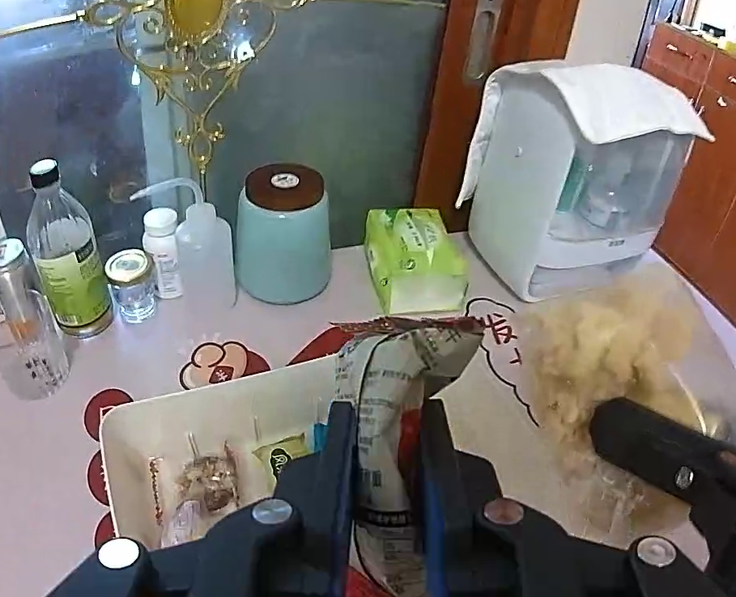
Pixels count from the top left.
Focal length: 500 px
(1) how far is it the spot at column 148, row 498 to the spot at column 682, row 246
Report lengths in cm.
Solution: 223.8 cm.
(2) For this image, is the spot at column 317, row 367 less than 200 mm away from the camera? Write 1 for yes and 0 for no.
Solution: 0
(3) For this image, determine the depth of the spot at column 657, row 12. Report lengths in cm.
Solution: 185.7 cm.
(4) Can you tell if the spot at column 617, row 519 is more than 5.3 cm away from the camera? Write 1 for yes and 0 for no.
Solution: 1
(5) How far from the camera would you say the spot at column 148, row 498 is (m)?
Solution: 0.367 m.
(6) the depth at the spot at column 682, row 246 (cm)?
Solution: 189.7 cm.
